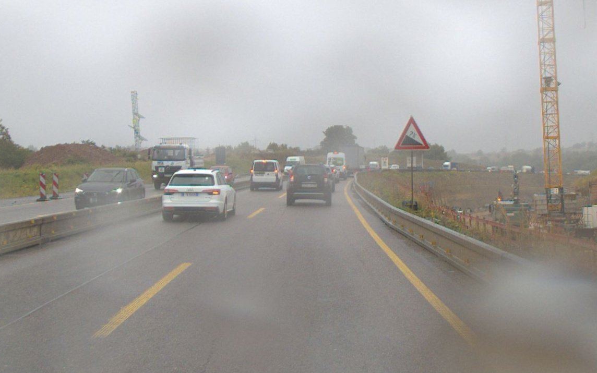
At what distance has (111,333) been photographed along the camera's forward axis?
7.84 m

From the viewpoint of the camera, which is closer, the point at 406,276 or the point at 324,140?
the point at 406,276

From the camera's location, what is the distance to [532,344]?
743 centimetres

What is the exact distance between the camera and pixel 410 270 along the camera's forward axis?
41.6 feet

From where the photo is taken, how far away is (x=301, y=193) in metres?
32.6

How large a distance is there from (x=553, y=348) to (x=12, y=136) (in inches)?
1471

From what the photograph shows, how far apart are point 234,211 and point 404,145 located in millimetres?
6826

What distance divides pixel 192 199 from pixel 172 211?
2.03ft

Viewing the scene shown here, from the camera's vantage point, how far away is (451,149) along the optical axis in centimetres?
2672

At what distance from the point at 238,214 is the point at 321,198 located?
36.3 feet

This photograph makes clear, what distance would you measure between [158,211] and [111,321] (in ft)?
47.3

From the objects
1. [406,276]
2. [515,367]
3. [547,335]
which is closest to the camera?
[515,367]

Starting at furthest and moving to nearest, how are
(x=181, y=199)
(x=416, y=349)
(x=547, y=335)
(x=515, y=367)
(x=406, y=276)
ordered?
1. (x=181, y=199)
2. (x=406, y=276)
3. (x=547, y=335)
4. (x=416, y=349)
5. (x=515, y=367)

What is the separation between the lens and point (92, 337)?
7.63m

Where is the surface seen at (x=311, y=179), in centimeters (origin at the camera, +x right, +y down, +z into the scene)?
(51, -25, 3271)

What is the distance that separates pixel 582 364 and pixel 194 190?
16.8m

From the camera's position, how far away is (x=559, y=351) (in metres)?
7.09

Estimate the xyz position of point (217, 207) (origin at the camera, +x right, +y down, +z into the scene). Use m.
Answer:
(-2.15, 0.54, 22.48)

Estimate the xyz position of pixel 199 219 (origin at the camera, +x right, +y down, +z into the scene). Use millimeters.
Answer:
(-2666, 857, 22693)

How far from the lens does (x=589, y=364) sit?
6.64 metres

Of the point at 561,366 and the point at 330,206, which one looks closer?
the point at 561,366

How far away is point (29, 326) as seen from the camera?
8.15 metres
